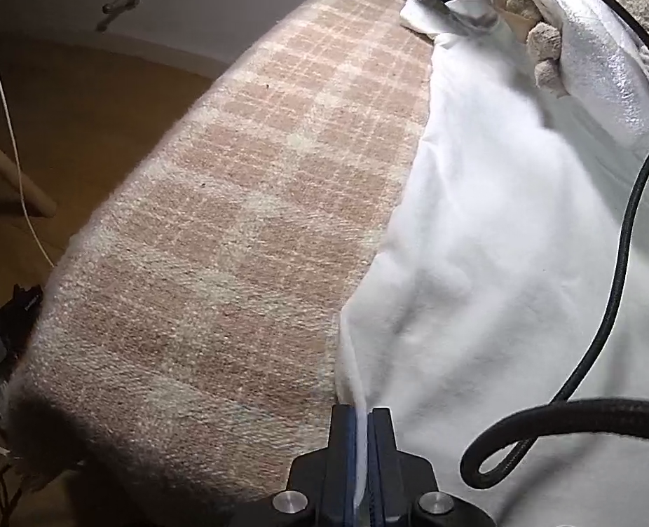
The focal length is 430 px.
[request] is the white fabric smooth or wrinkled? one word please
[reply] wrinkled
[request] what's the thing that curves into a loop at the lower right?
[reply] a thick black cable
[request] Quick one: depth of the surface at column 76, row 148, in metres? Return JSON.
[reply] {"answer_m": 0.58}
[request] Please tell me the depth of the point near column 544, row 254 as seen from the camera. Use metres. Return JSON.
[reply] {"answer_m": 0.17}
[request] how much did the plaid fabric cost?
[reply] can't tell from the photo
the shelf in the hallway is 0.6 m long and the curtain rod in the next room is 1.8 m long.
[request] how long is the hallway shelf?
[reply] the hallway shelf is 0.6 m long.
